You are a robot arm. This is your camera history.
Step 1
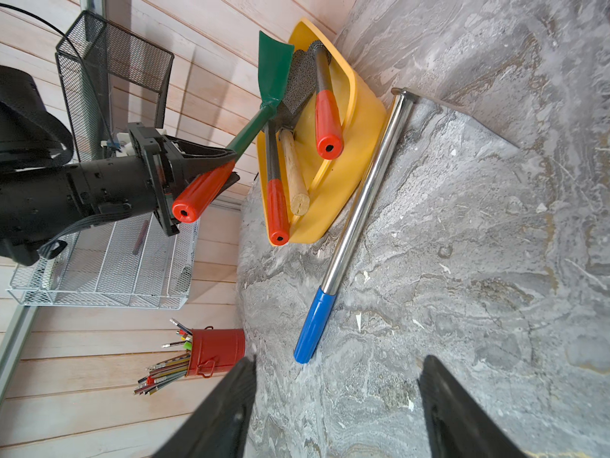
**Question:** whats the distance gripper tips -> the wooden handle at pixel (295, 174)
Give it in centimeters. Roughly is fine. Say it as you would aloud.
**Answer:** twenty-seven centimetres

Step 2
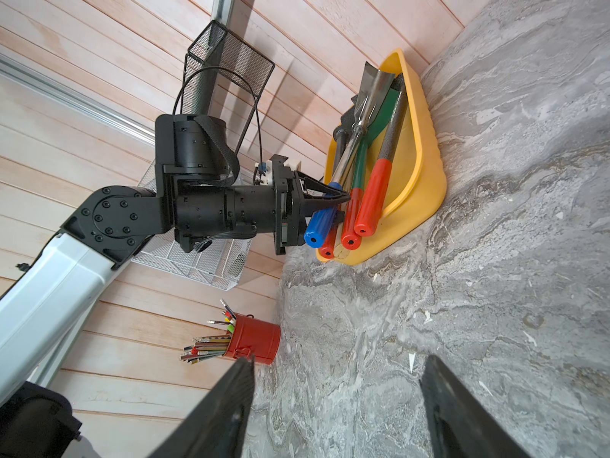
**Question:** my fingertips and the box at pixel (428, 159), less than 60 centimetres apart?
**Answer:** yes

